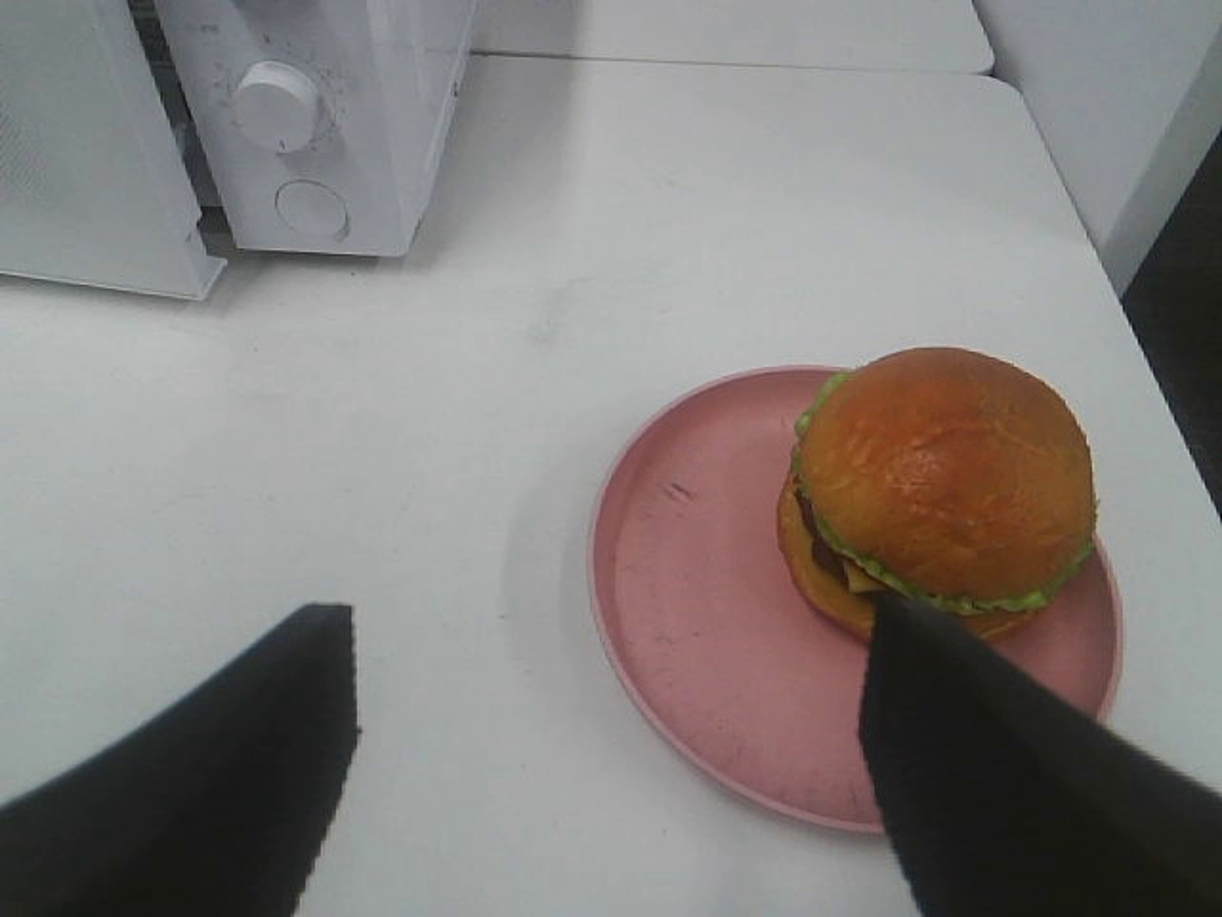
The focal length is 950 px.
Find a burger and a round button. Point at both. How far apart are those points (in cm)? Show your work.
Burger: at (940, 486), depth ≈ 31.9 cm
Round button: at (277, 100), depth ≈ 43.2 cm
Difference in the image plane ≈ 30.8 cm
Depth difference = 43.2 - 31.9 = 11.3 cm
Total distance = √(difference in the image plane² + depth difference²) = √(30.8² + 11.3²) = 32.8 cm
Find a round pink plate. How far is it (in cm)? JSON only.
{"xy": [739, 673], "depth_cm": 37.6}
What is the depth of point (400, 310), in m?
0.517
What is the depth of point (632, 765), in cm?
35.7
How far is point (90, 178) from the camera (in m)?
0.458
